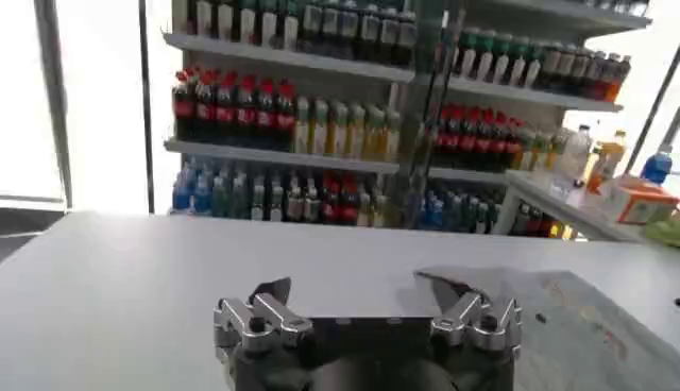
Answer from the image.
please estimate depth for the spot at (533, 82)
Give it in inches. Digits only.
58.0
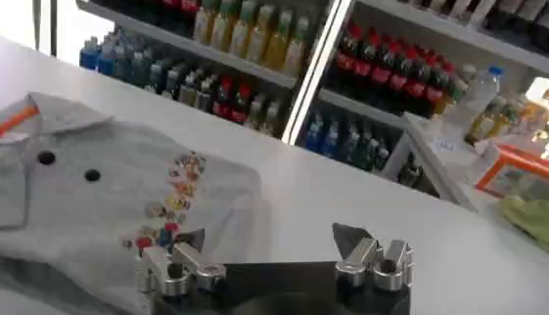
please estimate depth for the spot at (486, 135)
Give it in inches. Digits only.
48.6
